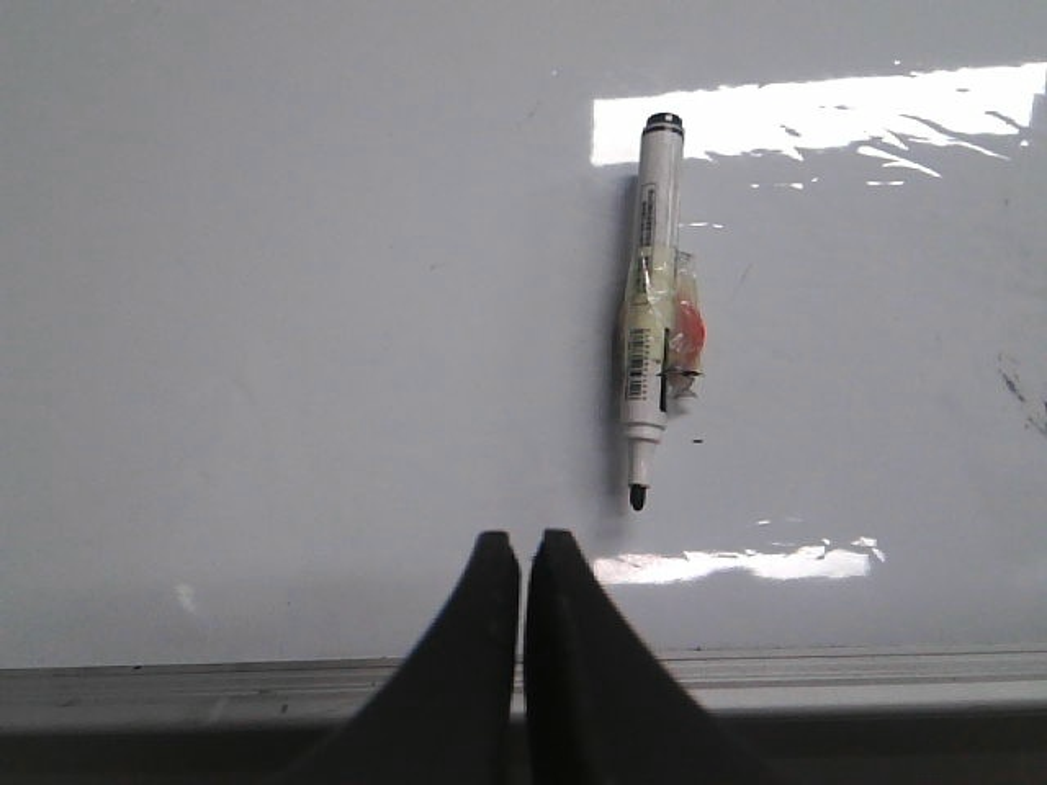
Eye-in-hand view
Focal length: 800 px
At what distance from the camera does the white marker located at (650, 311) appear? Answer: Looks like 26.1 cm.
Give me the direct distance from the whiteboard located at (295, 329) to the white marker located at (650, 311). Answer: Straight line: 12.3 cm.
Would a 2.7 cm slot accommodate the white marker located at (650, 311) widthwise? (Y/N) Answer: Y
